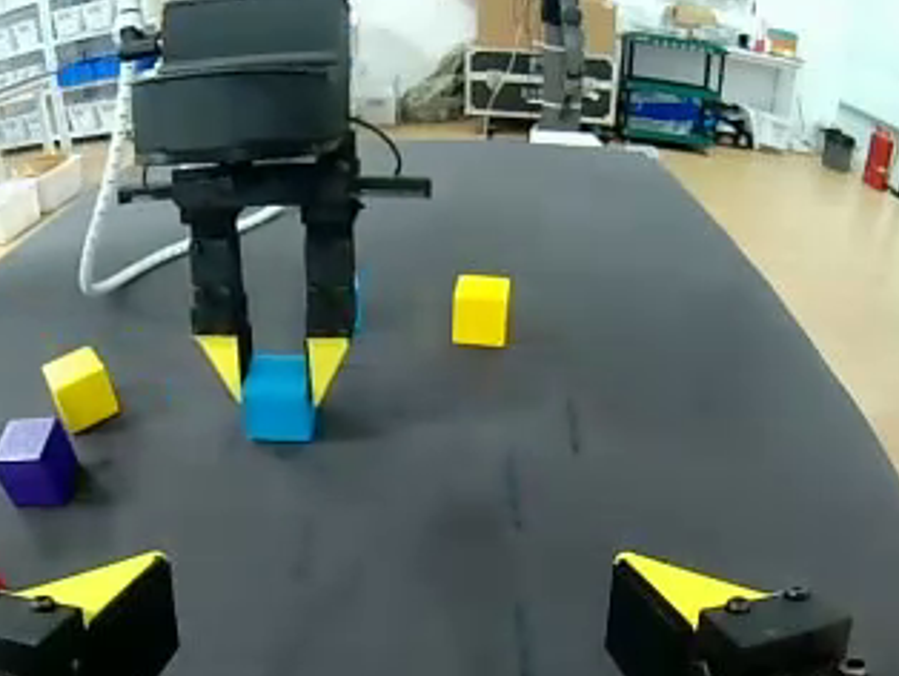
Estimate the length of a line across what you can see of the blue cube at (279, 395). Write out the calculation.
True span ≈ 4.1 cm
Opposite edges: (279, 356), (279, 442)
Span in the image = 442 − 356 = 86 px
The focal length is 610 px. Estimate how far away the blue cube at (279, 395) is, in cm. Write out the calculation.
Distance from the camera = focal length × true span ÷ span in the image = 610 × 4.1 ÷ 86 = 29.1 cm
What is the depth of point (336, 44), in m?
0.195
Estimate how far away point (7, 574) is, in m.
0.204
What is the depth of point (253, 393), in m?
0.270
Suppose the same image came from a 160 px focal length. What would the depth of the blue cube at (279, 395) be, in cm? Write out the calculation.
Distance from the camera = focal length × true span ÷ span in the image = 160 × 4.1 ÷ 86 = 7.6 cm
